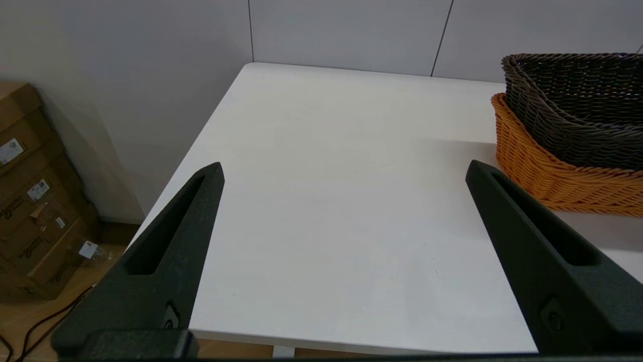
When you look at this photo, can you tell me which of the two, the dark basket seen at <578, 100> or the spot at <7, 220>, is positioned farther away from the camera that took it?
Probably the spot at <7, 220>.
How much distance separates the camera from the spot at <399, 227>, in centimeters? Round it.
Approximately 38 centimeters.
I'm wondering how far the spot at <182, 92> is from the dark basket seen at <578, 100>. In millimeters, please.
I'd say 780 millimeters.
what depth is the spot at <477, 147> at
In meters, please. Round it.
It's 0.52 meters away.
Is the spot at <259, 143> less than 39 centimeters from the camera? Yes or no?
no
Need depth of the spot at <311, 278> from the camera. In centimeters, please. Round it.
Looks like 32 centimeters.
